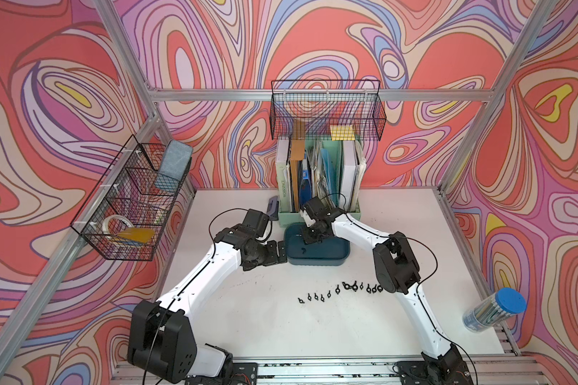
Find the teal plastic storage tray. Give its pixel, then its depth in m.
(328, 250), 1.013 m
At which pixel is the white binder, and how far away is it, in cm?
(347, 177), 97.1 cm
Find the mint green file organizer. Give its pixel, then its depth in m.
(306, 169), 0.982 m
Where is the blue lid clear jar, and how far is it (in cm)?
(498, 306), 69.8 cm
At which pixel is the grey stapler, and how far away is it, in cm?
(273, 212), 107.8 cm
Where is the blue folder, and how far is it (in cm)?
(305, 188), 97.8 cm
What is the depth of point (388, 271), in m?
0.615
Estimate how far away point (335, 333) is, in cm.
83.6
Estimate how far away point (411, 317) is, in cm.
66.0
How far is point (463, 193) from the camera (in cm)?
111.9
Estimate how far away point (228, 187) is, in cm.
125.4
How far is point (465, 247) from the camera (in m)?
1.082
